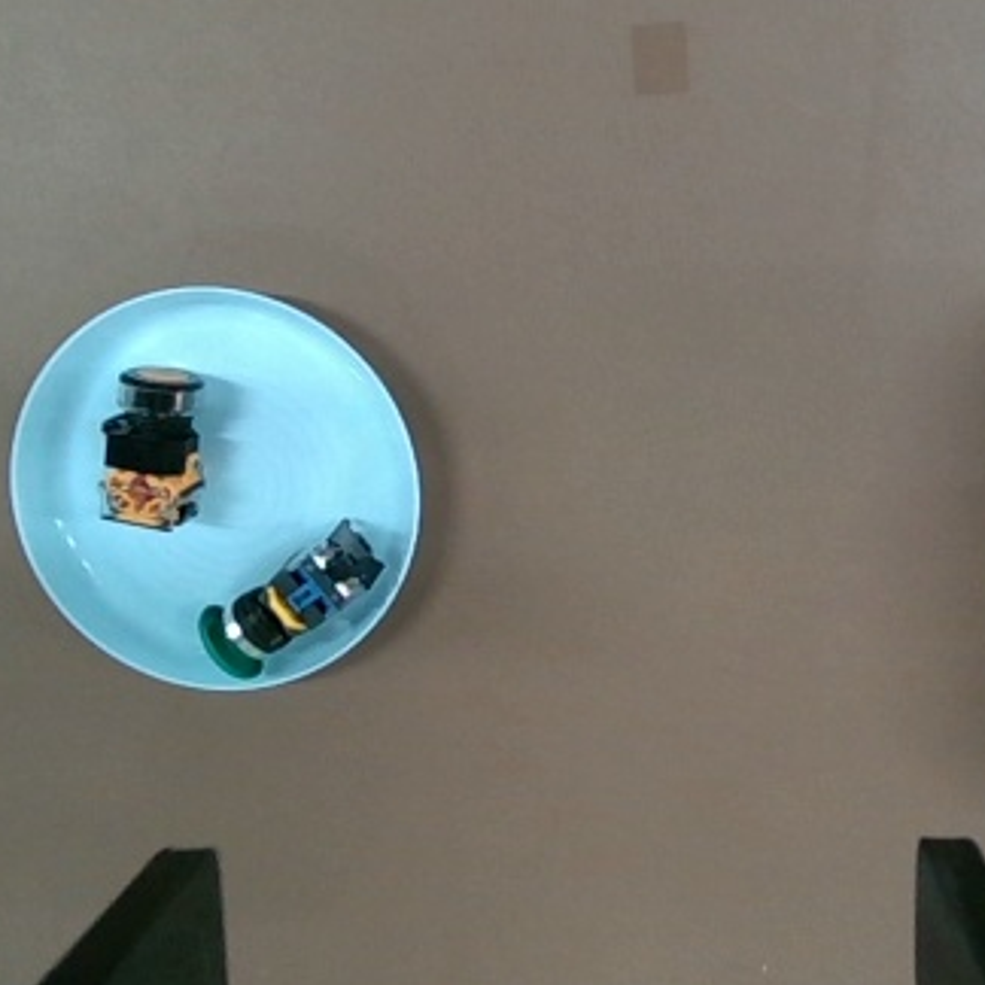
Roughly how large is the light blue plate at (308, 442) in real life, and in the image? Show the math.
Real span ≈ 17.9 cm
Opposite edges: (10, 487), (418, 487)
Span in the image = 418 − 10 = 408 px
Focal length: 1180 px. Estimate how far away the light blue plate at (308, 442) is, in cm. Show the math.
Distance = focal length × real span / span in the image = 1180 × 17.9 / 408 = 51.8 cm
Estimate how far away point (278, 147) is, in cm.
52.1
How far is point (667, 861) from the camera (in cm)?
56.7
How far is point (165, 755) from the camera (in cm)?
56.5
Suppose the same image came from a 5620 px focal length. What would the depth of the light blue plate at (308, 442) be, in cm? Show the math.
Distance = focal length × real span / span in the image = 5620 × 17.9 / 408 = 246.6 cm
